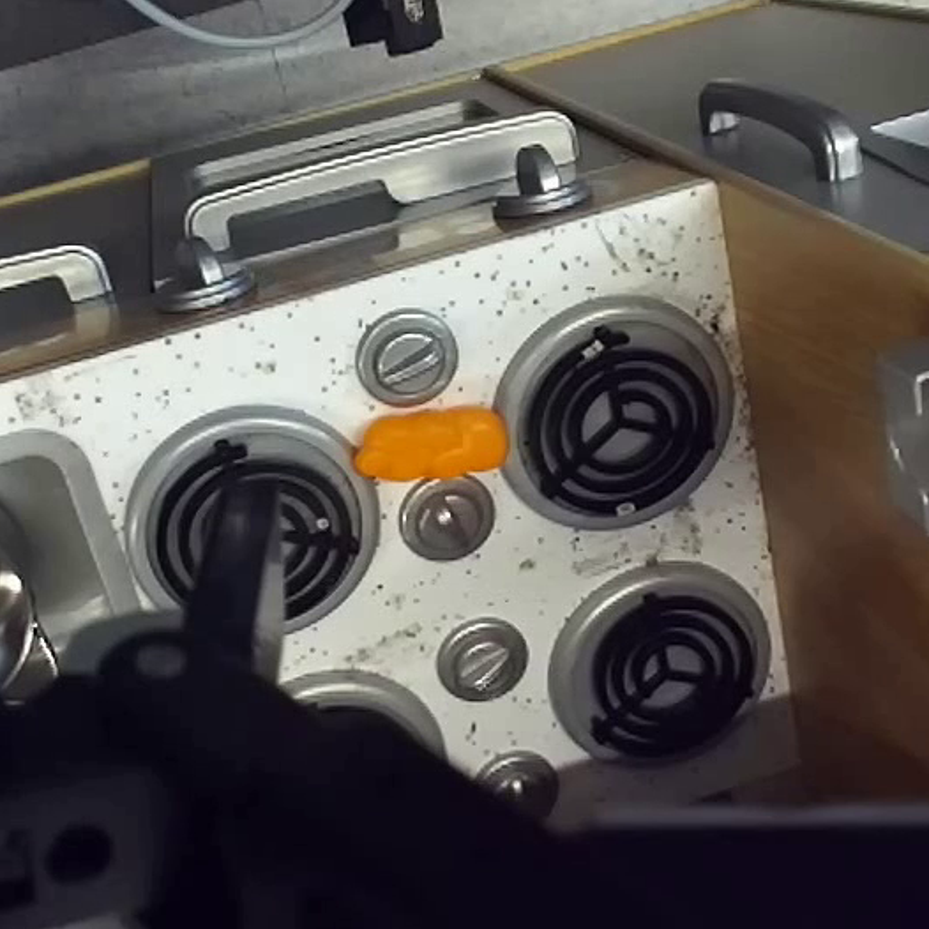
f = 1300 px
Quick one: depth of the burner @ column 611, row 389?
Around 67 cm

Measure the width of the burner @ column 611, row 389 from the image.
Around 12 cm

